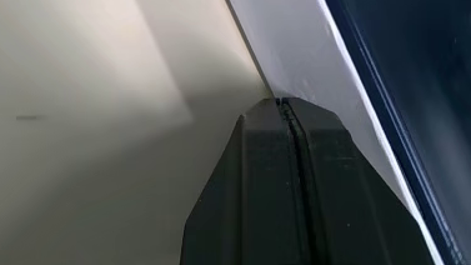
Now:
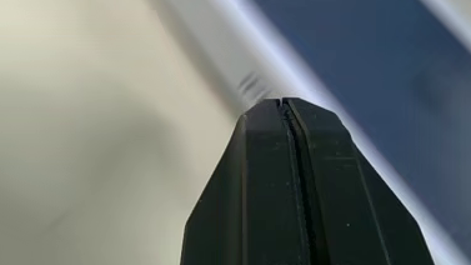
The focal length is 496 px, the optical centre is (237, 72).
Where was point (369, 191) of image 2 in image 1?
on the gripper
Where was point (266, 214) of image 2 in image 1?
on the gripper
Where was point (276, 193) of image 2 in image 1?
on the gripper
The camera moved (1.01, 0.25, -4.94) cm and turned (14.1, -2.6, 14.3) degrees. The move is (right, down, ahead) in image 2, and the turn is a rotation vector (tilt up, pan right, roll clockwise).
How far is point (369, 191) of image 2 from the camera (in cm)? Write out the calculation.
Same point in image 1: it moves with the camera, so can't triangulate
Estimated depth ≈ 6.8 cm
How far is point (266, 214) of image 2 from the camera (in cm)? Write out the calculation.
Same point in image 1: it moves with the camera, so can't triangulate
Estimated depth ≈ 6.2 cm
